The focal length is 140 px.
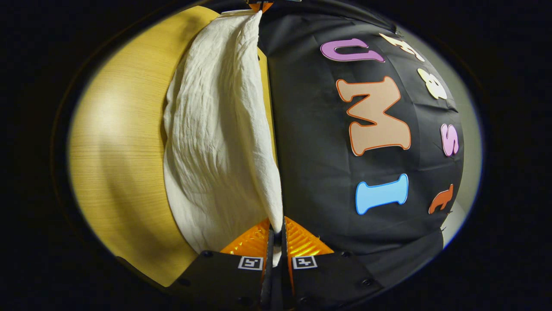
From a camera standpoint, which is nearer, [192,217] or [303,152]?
[192,217]

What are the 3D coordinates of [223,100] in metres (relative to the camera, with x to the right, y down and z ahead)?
(-0.066, -0.081, 0.148)

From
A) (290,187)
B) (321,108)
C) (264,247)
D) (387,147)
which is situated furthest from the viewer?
(290,187)

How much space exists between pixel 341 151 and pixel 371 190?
232 mm

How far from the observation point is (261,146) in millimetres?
116

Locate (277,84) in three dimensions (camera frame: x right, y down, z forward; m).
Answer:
(0.006, -0.443, 0.633)

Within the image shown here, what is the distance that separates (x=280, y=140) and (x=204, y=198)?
1.738 ft

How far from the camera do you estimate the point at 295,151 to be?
0.621m

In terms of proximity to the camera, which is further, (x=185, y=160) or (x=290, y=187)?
(x=290, y=187)

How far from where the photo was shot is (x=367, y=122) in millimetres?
459

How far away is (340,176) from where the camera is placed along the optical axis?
20.85 inches

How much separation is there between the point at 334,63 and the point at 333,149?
0.470m

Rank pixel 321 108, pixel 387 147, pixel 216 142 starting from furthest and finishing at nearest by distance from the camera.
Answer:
pixel 321 108
pixel 387 147
pixel 216 142

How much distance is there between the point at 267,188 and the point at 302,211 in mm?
576

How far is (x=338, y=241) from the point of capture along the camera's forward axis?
53.9 cm

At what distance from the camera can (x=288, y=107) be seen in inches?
24.48

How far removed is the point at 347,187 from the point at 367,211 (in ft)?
0.544

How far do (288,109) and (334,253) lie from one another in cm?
65.4

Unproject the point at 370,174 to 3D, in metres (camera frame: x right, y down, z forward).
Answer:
(0.384, 0.073, 0.472)

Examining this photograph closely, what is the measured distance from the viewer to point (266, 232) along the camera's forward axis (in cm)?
10.1

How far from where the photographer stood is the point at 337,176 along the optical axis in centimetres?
53.6

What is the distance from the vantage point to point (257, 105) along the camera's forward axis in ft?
0.374

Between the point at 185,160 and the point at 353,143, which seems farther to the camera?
the point at 353,143
